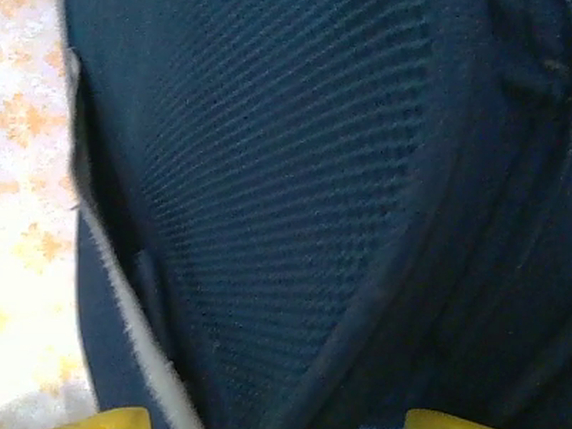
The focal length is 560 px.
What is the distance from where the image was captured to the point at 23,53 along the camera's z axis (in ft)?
2.002

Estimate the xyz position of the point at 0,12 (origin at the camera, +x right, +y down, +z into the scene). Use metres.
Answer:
(-0.308, -0.219, 0.597)

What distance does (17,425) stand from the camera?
609 mm

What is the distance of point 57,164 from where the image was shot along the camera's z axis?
633 millimetres

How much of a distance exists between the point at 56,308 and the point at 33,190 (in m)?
0.137

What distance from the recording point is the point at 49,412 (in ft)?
2.063

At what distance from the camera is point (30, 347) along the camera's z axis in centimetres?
61.6

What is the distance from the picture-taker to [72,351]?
644 mm

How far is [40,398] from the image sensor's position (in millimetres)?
623

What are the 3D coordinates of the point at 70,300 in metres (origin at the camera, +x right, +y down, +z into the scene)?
(-0.251, 0.100, 0.641)

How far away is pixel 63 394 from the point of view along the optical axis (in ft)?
2.095

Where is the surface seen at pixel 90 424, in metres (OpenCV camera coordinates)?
(-0.029, 0.031, 0.082)

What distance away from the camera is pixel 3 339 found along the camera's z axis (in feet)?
1.963
